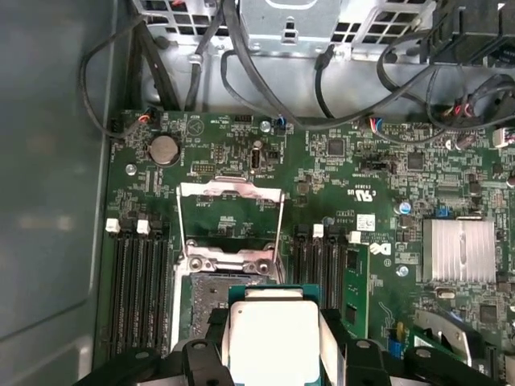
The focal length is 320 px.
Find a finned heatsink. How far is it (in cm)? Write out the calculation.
Position in the image: (459, 251)
Opposite edges: (424, 250), (494, 251)
Apparent size = √((494 − 424)² + (251 − 250)²) = 70 px
Physical size ≈ 4.5 cm
Distance = focal length × physical size ÷ apparent size = 320 × 4.5 ÷ 70 = 20.6 cm
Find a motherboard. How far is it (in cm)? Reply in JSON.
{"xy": [338, 181], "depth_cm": 22.8}
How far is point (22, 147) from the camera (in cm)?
14.6
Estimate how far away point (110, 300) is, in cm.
21.7
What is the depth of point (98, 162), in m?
0.218
